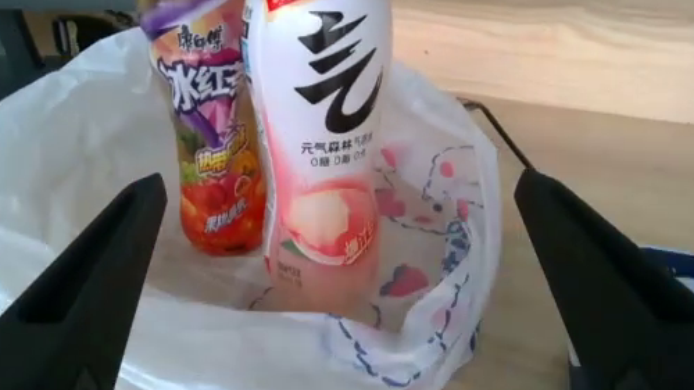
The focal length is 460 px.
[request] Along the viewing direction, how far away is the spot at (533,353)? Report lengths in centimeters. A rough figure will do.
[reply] 25
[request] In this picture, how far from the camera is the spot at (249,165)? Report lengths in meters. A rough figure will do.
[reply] 0.29
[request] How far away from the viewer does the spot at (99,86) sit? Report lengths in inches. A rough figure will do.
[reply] 10
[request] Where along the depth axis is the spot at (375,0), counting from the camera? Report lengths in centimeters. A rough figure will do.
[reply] 18
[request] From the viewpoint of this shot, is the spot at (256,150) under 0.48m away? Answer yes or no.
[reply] Yes.
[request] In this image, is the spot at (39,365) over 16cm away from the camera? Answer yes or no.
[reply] No.
